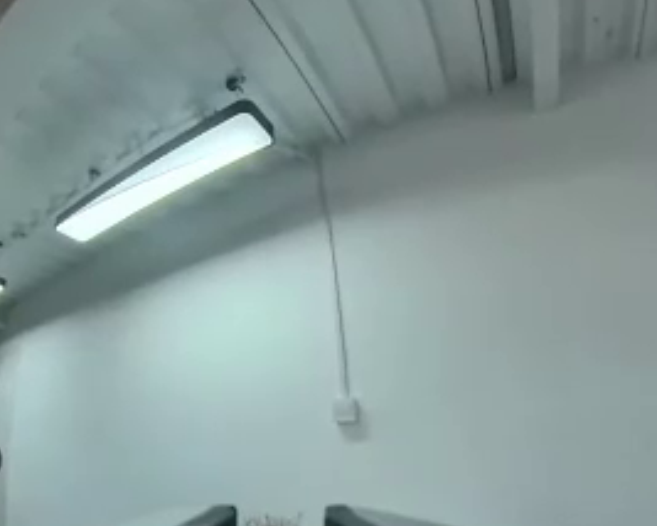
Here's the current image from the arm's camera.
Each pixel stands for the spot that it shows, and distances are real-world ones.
Please give distance of the point at column 180, row 215 from the point at column 554, row 274.
Between the point at column 180, row 215 and the point at column 554, row 274, the distance is 2.10 m.

Seen from the camera, which is farther off, the point at column 316, row 160 or the point at column 350, row 11?
Of the point at column 316, row 160 and the point at column 350, row 11, the more distant from the viewpoint is the point at column 316, row 160.

is the point at column 554, row 274 more distant from the lens than the point at column 203, row 428
Write 1 for yes and 0 for no.
0

camera to the point at column 175, row 47 longer than camera to the point at column 180, row 215? Write 1 for yes and 0 for no.
0

Measure the straight-line distance from the point at column 316, row 160 to the point at column 350, row 11.
As the crow flies, the point at column 316, row 160 to the point at column 350, row 11 is 0.78 m.

Tell me how far into the scene the point at column 289, row 94 sits, measured from the camera.
Looking through the camera, the point at column 289, row 94 is about 1.66 m away.

